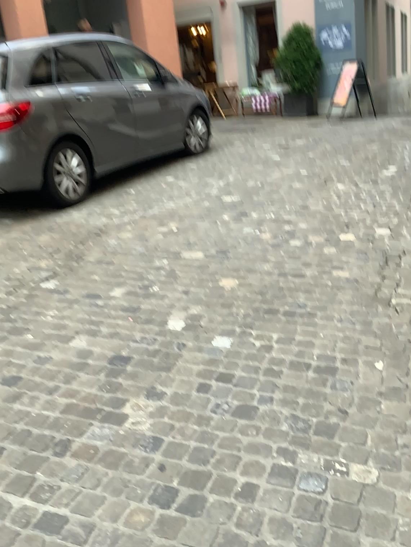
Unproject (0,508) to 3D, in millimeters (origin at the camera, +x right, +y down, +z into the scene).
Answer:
(-670, 770, 1908)

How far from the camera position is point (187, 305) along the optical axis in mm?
3239

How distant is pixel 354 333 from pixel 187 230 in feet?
6.84

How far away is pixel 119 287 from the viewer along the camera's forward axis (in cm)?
356

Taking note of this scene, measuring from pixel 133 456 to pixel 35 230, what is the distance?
331cm

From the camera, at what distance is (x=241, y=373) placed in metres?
2.56

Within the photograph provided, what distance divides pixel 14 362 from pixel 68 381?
36cm

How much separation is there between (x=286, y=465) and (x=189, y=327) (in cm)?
113

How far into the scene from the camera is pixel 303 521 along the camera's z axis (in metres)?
1.76

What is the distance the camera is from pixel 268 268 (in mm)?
3696

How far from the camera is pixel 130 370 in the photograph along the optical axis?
263cm

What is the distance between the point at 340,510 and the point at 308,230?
9.29 ft

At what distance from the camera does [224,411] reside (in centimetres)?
230

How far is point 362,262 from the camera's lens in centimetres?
369

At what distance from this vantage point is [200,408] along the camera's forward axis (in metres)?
2.33

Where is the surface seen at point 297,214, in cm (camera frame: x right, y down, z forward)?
(78, -50, 480)

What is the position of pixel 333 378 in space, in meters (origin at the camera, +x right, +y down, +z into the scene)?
(0.55, 0.46, 2.47)
